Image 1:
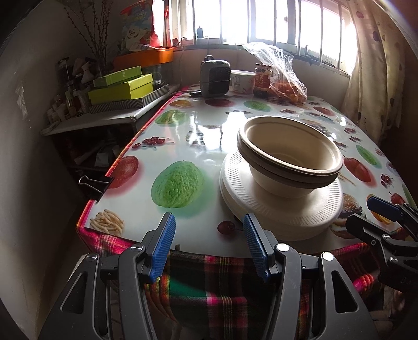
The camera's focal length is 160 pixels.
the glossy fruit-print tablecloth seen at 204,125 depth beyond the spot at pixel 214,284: 21.4 centimeters.
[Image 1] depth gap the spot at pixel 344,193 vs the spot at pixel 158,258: 11.8 centimeters.
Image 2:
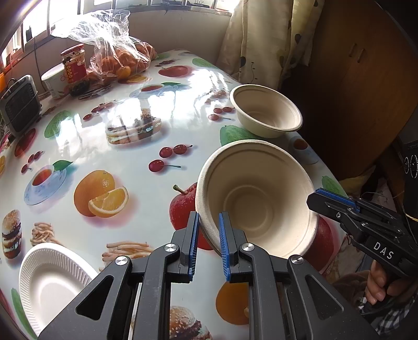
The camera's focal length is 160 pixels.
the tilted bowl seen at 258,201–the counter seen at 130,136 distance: 20.3 centimeters.
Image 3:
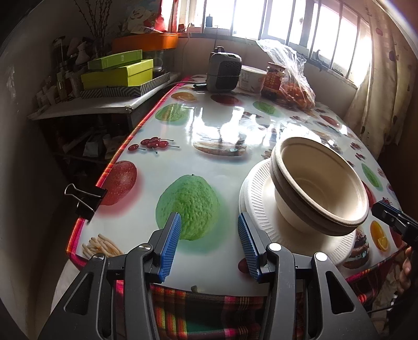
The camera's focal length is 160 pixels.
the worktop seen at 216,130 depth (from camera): 29.9 centimeters.
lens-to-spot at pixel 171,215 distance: 11.5 centimeters.
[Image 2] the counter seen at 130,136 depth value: 22.1 centimeters.
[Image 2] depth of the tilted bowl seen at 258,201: 18.5 centimeters.
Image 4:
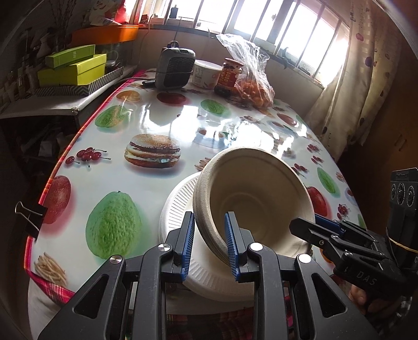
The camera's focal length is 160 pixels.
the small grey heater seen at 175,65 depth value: 36.2 centimeters.
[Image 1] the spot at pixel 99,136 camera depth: 77.5 centimeters.
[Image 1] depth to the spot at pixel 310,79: 63.0 centimeters.
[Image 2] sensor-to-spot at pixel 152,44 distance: 44.9 centimeters.
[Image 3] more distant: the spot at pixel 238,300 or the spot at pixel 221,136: The spot at pixel 221,136.
